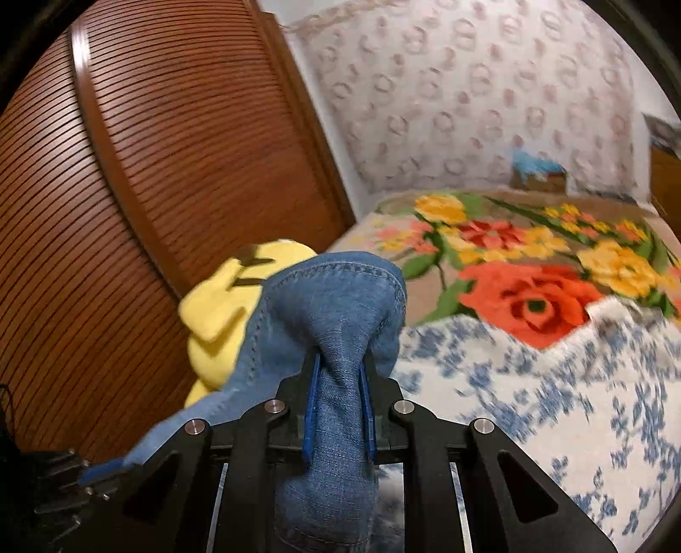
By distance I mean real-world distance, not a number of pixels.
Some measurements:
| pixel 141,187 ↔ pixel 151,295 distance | 24.8cm |
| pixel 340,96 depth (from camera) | 139.0cm |
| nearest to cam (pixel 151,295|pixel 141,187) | pixel 141,187 |
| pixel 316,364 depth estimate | 9.6cm |
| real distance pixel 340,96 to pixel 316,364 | 183.9cm |
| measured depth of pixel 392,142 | 148.2cm |
